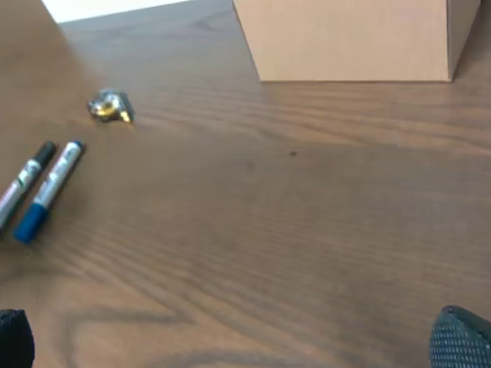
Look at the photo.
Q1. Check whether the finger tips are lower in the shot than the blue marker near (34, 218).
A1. Yes.

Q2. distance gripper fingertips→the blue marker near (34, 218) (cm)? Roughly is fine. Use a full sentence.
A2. The distance from the fingertips to the blue marker near (34, 218) is 37 centimeters.

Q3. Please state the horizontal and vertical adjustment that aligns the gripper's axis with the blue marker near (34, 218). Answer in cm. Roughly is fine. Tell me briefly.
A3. Shift 19 centimeters to the left and 13 centimeters down.

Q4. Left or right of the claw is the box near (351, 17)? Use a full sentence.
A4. With the gripper as reference, the box near (351, 17) sits to the right.

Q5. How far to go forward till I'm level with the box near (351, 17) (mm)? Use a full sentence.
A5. The fingertips would draw even with the box near (351, 17) after a forward move of 305 millimeters.

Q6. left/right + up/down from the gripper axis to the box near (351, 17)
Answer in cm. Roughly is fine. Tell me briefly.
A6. Move 10 centimeters to the right and 5 centimeters up.

